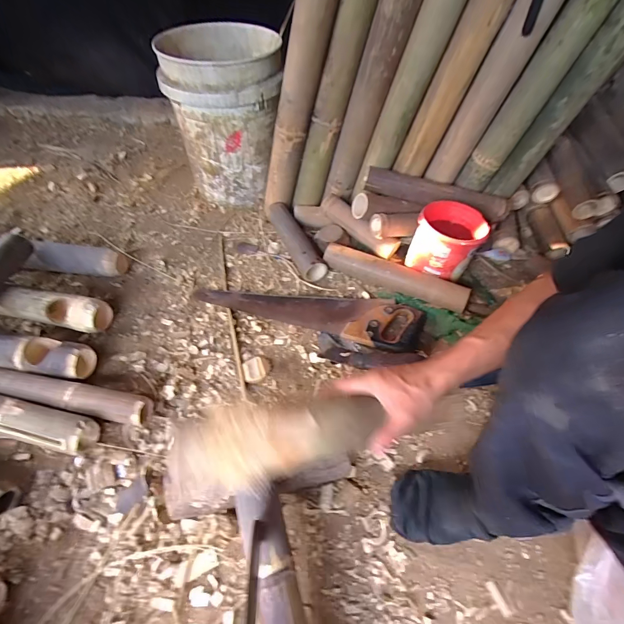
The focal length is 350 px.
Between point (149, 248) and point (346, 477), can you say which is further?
point (149, 248)

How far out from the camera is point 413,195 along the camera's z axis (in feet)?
2.767

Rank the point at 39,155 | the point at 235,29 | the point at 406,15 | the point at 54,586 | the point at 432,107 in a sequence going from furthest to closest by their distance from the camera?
the point at 39,155, the point at 235,29, the point at 432,107, the point at 406,15, the point at 54,586

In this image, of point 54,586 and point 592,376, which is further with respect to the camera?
point 54,586

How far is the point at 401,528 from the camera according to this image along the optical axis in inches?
20.20

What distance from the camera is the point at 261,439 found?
0.382 m

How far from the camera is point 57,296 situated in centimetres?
71.7

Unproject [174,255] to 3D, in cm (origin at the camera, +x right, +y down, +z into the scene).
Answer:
(-34.8, -14.3, 89.6)

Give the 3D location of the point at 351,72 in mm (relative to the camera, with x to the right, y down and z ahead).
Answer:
(83, -509, 749)

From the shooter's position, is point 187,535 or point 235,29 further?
point 235,29

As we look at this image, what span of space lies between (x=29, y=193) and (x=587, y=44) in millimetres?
1440

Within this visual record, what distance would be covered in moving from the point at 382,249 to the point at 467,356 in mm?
473

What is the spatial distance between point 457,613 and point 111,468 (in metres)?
0.545

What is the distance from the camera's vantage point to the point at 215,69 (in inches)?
28.90

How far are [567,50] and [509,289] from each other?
468 millimetres

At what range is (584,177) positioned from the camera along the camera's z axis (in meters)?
0.848

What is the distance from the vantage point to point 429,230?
72.7cm

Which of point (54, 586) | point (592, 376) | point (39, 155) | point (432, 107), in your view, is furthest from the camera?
point (39, 155)

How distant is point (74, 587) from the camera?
0.475 metres

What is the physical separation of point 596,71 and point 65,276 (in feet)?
3.960

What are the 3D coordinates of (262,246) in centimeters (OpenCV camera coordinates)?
(-12.7, -16.8, 90.8)

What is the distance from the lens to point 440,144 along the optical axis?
2.732ft

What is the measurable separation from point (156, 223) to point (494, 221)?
35.40 inches
